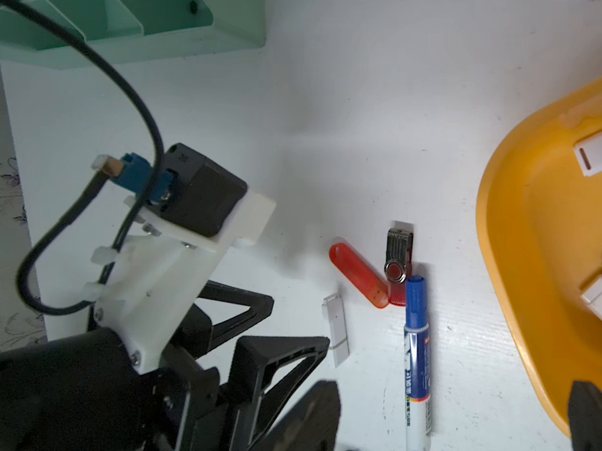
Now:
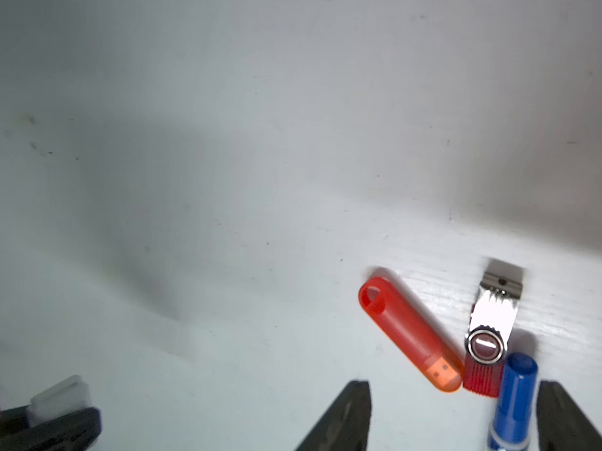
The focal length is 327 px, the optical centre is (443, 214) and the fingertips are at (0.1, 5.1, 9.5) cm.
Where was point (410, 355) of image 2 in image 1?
[359, 288]
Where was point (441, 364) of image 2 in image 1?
[376, 290]
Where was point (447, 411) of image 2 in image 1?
[387, 328]
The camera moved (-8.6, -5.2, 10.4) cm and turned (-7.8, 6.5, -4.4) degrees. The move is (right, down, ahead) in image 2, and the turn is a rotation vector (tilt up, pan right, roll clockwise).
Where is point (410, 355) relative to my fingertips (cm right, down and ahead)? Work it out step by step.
Same point in image 1: (359, 288)
Lens distortion: small
Without the rotation = (359, 288) rotated by (7.8, -6.5, 4.4) degrees = (316, 236)
Shift in y = 236 - 355 = -119 px
Pixels from centre = 236 - 214 = 22 px
Depth = (focal length · move down - pixels from centre · move ahead) / shift = (327 · (-5.2) - 22 · 10.4) / (-119) = (-1700.4 - 228.8) / (-119) = -1929.2 / (-119) = 16.2 cm
Right of the camera ≈ -1.6 cm
Down from the camera ≈ 6.5 cm
From the fingertips = (right, down, depth) - fingertips = (-1.6, 6.5, 16.2) - (0.1, 5.1, 9.5) = (-1.7, 1.4, 6.7) cm
Is that point where the fingertips would close? no
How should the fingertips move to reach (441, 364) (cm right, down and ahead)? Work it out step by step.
Same point in image 1: (376, 290)
Lens distortion: small
Without the rotation = (376, 290) rotated by (7.8, -6.5, 4.4) degrees = (334, 239)
Shift in y = 239 - 364 = -125 px
Pixels from centre = 239 - 214 = 25 px
Depth = (focal length · move down - pixels from centre · move ahead) / shift = (327 · (-5.2) - 25 · 10.4) / (-125) = (-1700.4 - 260) / (-125) = -1960.4 / (-125) = 15.7 cm
Right of the camera ≈ -0.1 cm
Down from the camera ≈ 6.7 cm
From the fingertips = (right, down, depth) - fingertips = (-0.1, 6.7, 15.7) - (0.1, 5.1, 9.5) = (-0.2, 1.6, 6.2) cm
Is that point where the fingertips would close? no
